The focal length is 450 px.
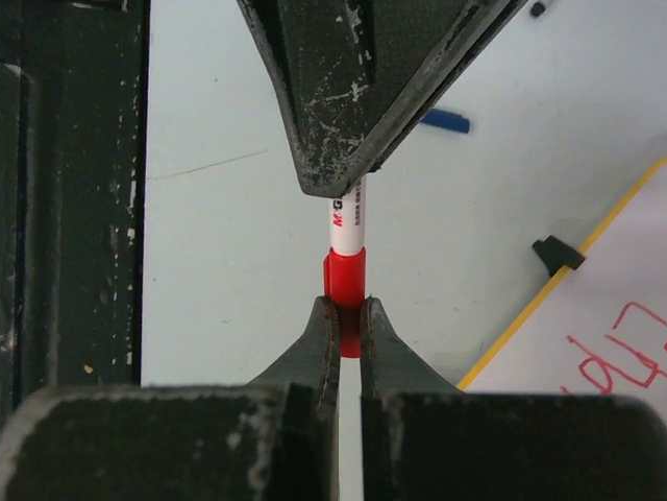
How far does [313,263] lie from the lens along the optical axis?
1.012ft

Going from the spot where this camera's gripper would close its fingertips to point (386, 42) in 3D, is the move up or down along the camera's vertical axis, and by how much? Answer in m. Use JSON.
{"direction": "up", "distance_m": 0.056}

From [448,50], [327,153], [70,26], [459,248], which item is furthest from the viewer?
[459,248]

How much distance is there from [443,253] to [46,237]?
0.258 metres

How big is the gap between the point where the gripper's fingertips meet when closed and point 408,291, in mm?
185

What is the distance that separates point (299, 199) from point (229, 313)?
3.46 inches

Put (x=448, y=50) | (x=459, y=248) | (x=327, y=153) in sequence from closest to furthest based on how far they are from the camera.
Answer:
(x=448, y=50), (x=327, y=153), (x=459, y=248)

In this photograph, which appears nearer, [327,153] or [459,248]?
[327,153]

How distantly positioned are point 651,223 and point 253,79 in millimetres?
314

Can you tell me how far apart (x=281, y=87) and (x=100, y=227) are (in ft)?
0.712

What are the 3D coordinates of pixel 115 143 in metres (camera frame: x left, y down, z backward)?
(0.131, -0.064, -0.274)

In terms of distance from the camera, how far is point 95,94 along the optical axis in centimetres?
27.0

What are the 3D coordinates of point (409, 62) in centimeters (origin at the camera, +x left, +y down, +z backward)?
(-1.4, -3.5, -8.2)

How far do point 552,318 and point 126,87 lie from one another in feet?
1.063

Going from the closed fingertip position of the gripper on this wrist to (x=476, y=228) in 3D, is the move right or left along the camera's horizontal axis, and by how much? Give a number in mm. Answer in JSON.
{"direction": "right", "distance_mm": 104}

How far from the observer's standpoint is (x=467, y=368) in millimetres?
342

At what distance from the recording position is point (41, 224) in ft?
0.866

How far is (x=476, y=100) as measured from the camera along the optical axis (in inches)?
13.30

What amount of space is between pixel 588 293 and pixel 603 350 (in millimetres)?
43

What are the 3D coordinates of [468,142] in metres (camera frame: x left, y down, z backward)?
(-0.103, -0.082, -0.337)

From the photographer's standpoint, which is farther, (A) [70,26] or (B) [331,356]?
(A) [70,26]

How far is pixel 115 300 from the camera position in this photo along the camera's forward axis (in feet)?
0.903

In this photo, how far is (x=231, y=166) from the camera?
293 mm

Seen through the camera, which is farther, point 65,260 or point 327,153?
point 65,260

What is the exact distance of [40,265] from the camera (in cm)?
26.4

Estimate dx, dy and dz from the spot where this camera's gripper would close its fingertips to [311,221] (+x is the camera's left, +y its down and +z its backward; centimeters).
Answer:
(2.2, -3.7, -15.8)

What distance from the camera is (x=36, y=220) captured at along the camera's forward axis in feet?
0.864
